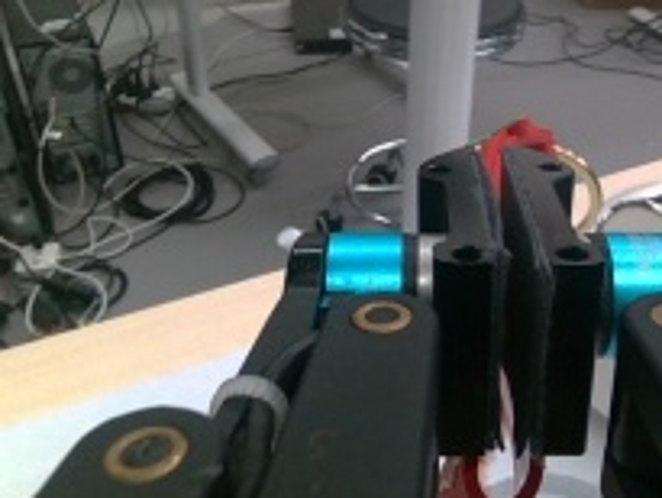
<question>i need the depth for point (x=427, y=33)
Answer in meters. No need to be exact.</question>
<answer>approx. 0.20 meters</answer>
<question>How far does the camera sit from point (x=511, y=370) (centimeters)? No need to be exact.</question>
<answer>approx. 9 centimeters</answer>
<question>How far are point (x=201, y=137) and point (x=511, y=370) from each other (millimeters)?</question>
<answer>approx. 1777 millimeters</answer>
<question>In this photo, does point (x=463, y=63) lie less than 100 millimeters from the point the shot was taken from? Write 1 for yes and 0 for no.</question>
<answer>0</answer>
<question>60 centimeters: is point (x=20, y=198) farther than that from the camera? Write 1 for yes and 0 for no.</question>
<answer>1</answer>
